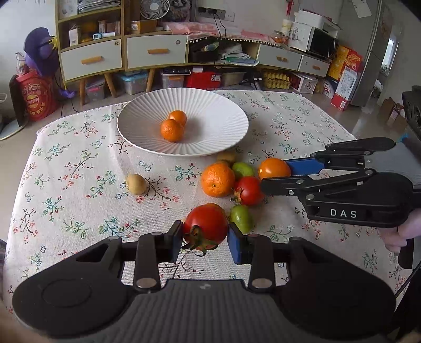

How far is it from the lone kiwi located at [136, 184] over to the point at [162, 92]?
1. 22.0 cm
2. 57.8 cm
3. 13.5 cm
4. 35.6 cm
1
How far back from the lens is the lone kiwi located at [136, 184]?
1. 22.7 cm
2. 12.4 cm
1
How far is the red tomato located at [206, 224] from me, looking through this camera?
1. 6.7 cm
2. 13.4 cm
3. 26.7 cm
2
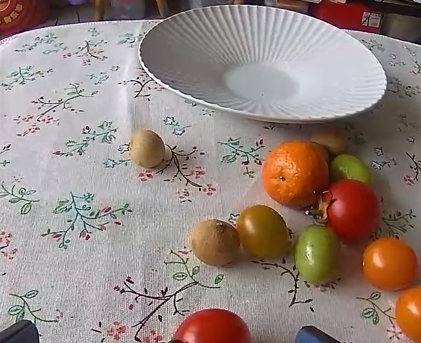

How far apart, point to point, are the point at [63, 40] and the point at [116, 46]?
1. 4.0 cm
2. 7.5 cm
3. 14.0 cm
2
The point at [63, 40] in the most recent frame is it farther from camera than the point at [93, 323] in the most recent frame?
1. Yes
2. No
1
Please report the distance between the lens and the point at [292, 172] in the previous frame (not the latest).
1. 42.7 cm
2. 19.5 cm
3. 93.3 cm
2
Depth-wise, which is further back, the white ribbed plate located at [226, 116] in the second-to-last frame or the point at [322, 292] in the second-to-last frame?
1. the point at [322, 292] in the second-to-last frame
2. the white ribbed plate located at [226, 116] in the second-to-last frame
2
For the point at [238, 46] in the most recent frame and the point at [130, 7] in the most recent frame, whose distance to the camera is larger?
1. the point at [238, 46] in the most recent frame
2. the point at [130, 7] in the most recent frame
2
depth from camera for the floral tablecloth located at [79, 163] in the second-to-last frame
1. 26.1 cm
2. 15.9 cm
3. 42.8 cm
1
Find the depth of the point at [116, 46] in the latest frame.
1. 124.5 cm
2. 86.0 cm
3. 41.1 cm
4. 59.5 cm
3
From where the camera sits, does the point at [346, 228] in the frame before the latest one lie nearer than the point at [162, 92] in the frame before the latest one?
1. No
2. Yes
2
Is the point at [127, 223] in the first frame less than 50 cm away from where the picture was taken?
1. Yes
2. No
1
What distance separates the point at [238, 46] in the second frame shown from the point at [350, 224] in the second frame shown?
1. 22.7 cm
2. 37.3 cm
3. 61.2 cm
1
